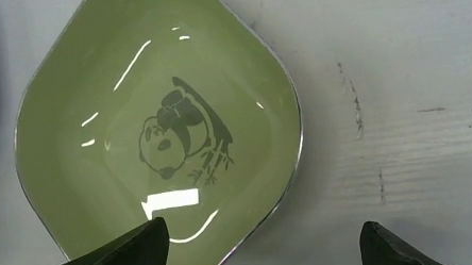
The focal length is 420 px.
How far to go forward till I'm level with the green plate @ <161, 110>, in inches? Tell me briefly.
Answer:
3.6 in forward.
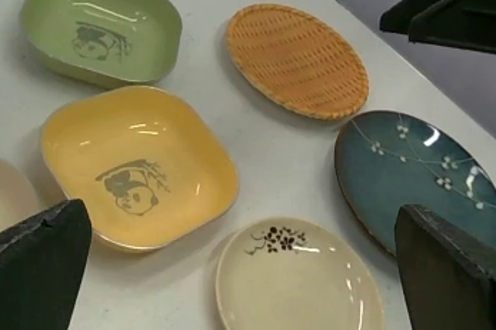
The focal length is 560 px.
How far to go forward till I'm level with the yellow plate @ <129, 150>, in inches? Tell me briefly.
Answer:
9.0 in forward.
